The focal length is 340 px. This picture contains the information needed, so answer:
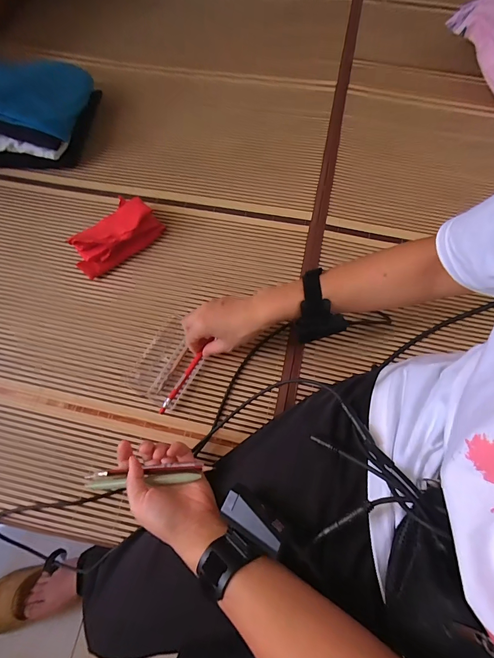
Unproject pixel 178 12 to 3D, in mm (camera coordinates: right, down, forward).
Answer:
(-204, -949, 1033)

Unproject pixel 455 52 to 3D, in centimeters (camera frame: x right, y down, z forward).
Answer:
(46.3, -61.3, 76.3)

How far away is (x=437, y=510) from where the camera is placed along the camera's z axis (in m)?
0.29

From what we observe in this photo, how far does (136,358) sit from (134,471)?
0.650 feet

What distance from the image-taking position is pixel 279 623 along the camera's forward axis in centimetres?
27.0

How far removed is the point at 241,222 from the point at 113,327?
0.29 meters

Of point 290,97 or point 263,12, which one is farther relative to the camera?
point 263,12

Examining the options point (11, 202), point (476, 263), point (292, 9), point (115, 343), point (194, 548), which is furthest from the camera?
point (292, 9)

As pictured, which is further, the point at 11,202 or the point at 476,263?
the point at 11,202

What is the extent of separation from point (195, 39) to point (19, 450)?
1238mm

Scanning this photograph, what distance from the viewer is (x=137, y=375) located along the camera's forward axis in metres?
0.53

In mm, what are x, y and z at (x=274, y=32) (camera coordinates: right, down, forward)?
(77, -830, 963)

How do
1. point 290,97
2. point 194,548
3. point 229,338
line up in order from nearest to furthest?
point 194,548
point 229,338
point 290,97

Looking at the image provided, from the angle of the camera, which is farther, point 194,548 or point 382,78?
point 382,78

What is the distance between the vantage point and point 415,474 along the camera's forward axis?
32.3cm

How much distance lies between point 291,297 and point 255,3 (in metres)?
0.97

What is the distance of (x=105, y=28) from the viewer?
1.13 meters

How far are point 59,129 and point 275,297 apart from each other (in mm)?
563

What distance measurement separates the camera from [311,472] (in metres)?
0.37

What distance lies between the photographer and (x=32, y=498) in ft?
1.50

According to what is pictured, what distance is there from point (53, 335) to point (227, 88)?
24.68 inches

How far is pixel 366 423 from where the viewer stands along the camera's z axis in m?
0.37

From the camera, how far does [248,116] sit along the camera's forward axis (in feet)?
2.55
